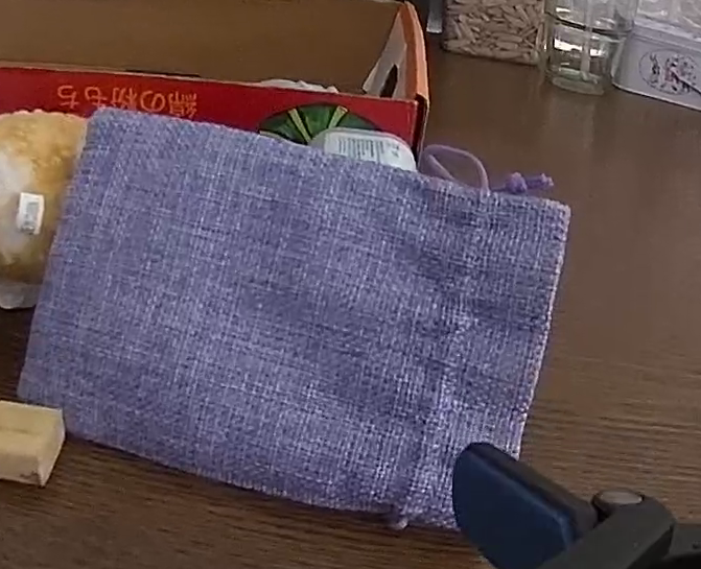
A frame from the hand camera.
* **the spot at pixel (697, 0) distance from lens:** 69.8 cm
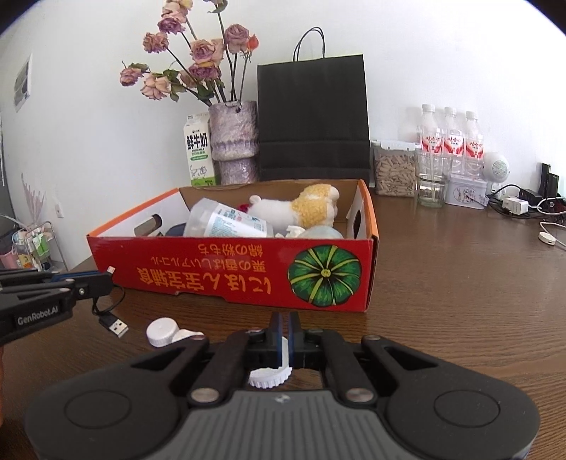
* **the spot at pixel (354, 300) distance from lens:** 21.9 cm
